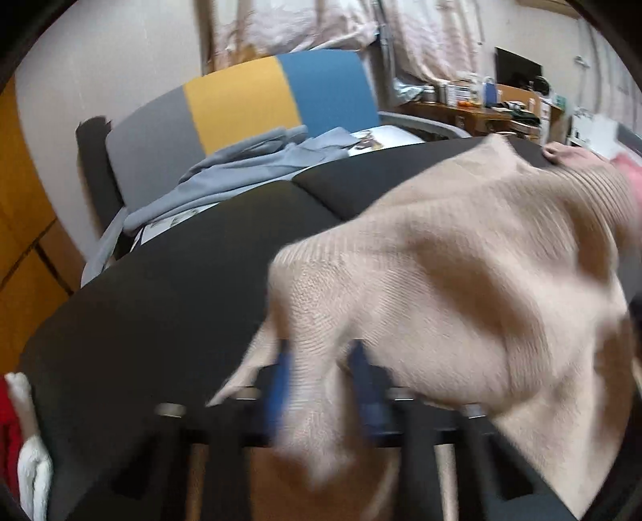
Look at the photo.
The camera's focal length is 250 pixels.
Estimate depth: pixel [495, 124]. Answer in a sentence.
The depth is 99.5 cm.
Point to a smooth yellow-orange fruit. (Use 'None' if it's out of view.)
None
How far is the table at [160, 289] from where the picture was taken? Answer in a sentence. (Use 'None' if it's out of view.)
I'd say 27.0 cm.
